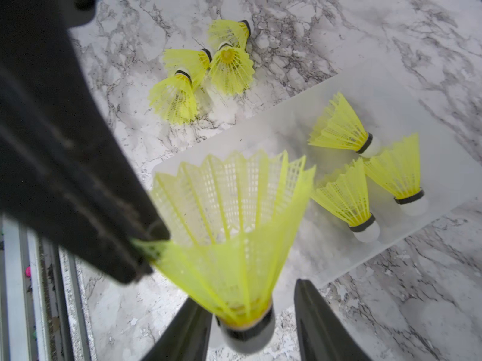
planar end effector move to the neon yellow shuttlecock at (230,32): Left: 3 centimeters, then up: 13 centimeters
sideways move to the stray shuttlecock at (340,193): Right: 9 centimeters
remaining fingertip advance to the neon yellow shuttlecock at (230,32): 28 centimeters
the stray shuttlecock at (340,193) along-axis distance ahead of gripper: 11 centimeters
